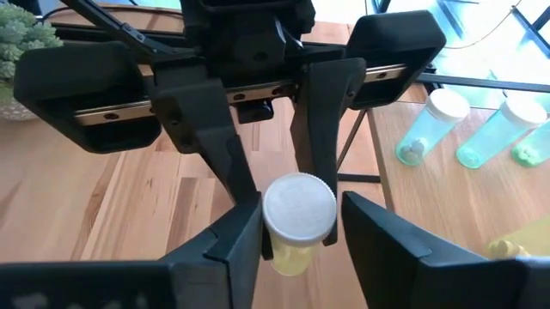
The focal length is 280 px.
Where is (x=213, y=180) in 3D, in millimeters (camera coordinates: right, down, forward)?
(-89, 34, 368)

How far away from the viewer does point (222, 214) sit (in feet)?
1.129

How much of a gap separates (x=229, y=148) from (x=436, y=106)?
14.6 centimetres

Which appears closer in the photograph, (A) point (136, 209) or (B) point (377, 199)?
(A) point (136, 209)

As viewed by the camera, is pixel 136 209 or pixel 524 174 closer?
pixel 524 174

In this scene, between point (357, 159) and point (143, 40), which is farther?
point (143, 40)

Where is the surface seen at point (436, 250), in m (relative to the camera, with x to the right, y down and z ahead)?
(0.035, 0.021, 0.061)

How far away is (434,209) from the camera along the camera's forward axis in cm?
21.0

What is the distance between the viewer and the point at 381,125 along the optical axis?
25.3cm

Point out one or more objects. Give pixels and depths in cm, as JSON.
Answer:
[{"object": "white cap", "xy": [297, 208], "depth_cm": 9.8}]

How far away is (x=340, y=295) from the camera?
30.4 centimetres

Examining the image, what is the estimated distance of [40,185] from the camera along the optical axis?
13.41 inches

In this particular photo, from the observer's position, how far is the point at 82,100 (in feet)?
0.368

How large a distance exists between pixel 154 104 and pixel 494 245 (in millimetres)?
234

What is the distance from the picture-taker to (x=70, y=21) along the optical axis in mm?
515

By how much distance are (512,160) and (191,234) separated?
0.334m

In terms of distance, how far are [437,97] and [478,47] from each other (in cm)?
271.2

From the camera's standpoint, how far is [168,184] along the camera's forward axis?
14.13 inches
